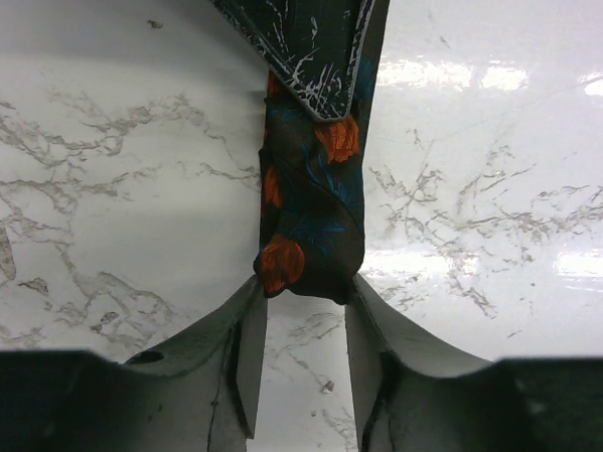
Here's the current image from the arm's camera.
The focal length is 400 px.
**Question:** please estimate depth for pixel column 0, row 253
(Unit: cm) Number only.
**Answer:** 15.9

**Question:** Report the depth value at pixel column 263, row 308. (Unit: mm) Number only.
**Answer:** 140

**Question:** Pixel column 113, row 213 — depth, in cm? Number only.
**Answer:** 15.9

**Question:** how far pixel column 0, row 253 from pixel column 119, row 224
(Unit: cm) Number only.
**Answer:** 4.9

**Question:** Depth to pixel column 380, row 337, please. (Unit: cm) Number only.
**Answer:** 8.6

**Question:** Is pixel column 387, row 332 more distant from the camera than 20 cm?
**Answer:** No

